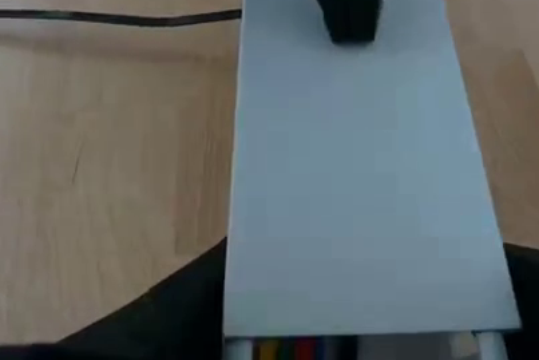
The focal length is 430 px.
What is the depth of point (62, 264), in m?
0.124
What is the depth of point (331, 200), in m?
0.084
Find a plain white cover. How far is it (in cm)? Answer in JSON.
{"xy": [365, 252], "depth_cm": 8.0}
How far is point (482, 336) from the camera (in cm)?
7.5
